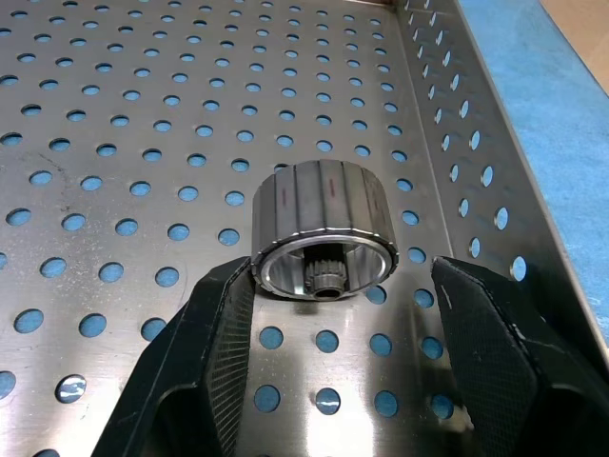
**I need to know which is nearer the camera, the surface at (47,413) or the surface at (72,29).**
The surface at (47,413).

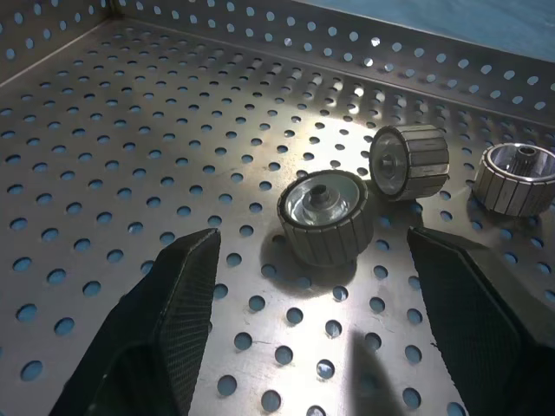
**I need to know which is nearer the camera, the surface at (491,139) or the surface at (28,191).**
The surface at (28,191).

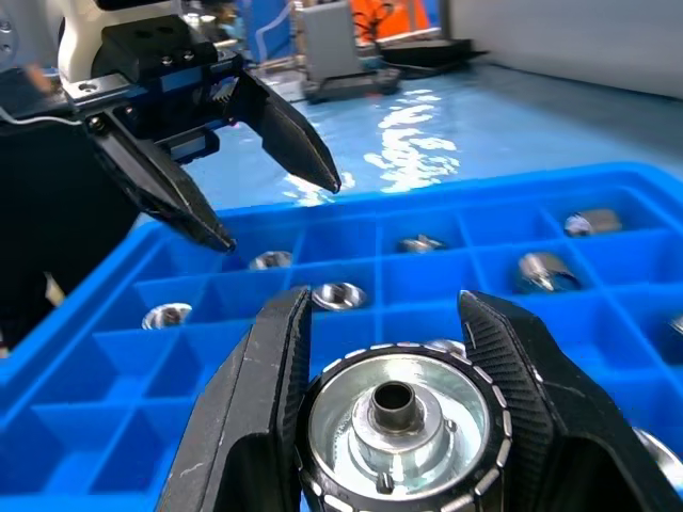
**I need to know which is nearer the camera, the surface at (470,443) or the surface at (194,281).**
The surface at (470,443).

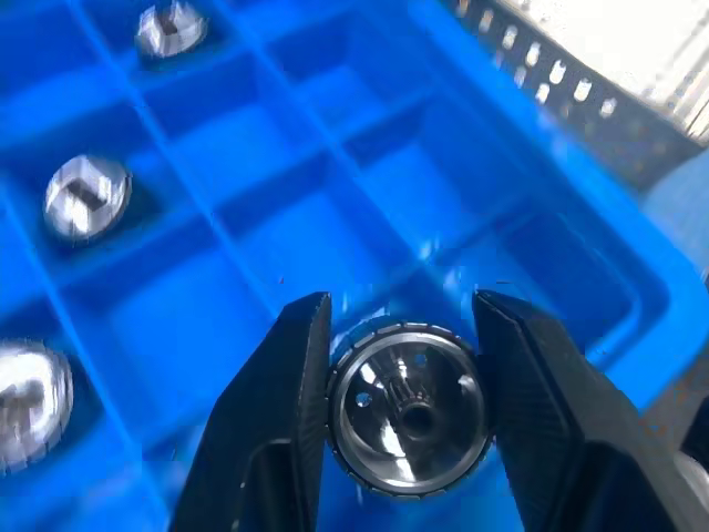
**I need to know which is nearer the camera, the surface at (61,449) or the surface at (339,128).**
The surface at (61,449).

